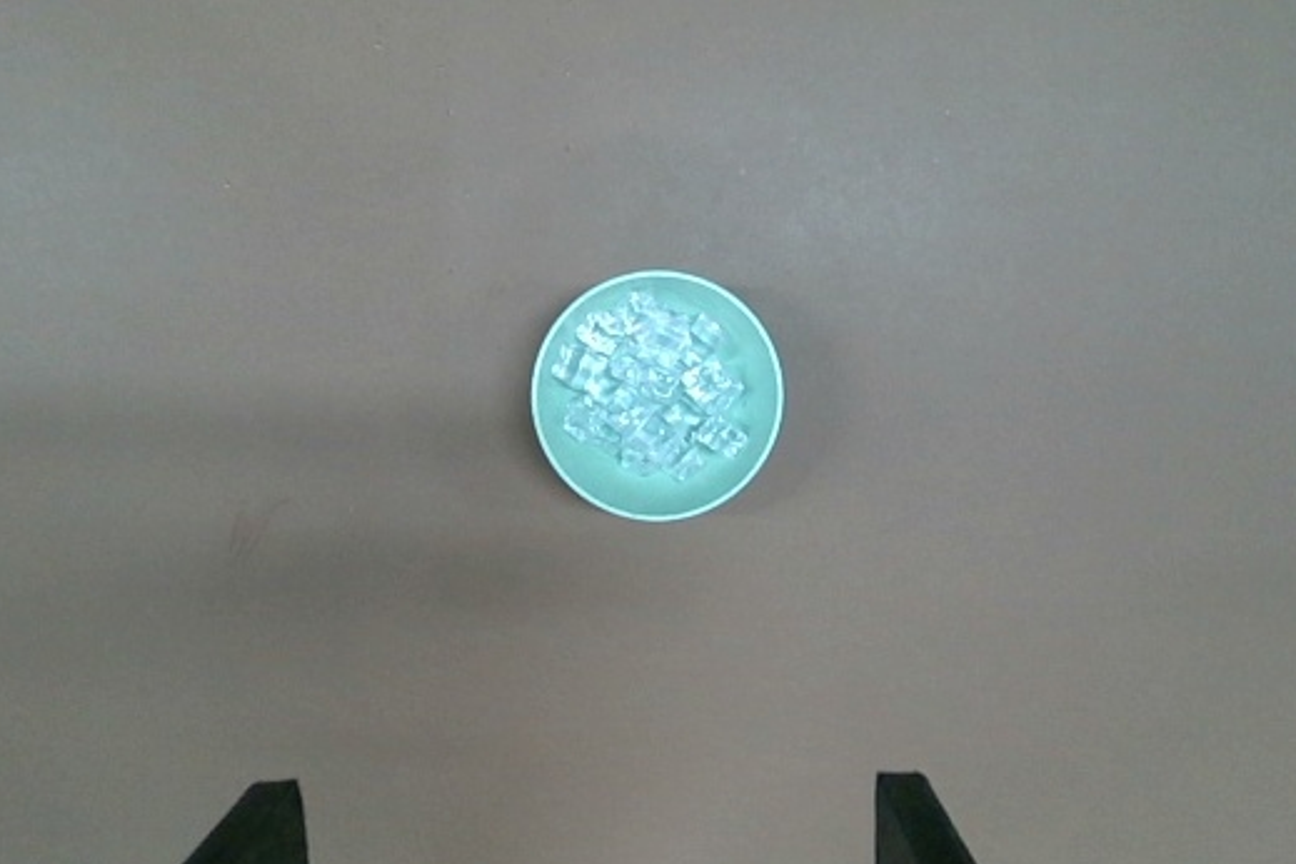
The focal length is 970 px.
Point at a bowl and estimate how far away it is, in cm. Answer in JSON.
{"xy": [640, 498], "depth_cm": 54.5}
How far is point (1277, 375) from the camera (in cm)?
57.1
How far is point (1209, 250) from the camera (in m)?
0.56
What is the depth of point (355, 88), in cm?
54.1
